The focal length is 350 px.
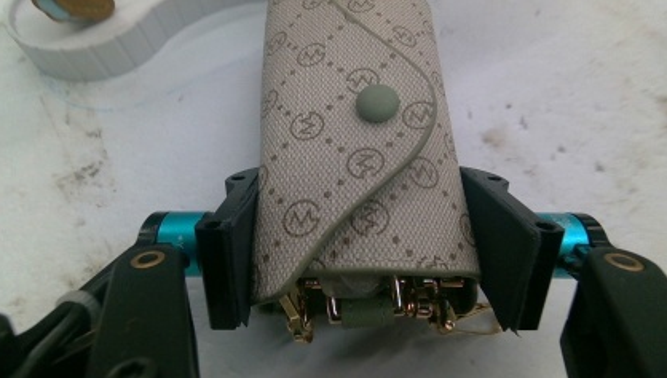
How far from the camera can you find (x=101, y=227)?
0.366 feet

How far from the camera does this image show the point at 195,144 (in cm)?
12.6

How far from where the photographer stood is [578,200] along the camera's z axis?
0.118 m

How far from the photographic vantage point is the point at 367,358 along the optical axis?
0.313 ft

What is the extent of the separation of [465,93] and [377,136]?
81 mm

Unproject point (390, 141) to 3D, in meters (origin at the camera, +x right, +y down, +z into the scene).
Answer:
(0.012, -0.010, 0.076)

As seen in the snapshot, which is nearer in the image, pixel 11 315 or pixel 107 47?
pixel 11 315

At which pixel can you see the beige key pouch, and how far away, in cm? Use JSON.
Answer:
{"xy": [356, 149], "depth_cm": 7.5}

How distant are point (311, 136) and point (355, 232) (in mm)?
23

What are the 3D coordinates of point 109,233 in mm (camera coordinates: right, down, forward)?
(-72, 14, 111)

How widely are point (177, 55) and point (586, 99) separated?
169 millimetres

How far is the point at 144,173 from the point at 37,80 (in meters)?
0.069

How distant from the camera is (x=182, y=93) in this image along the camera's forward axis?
0.137 meters

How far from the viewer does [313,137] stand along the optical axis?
0.252 ft

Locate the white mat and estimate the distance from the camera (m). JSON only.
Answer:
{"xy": [568, 86], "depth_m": 0.141}

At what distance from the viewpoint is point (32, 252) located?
10.7 centimetres

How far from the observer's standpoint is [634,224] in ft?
0.376

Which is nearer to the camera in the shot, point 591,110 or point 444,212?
point 444,212

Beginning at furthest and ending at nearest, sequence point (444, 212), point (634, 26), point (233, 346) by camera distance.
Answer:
point (634, 26), point (233, 346), point (444, 212)
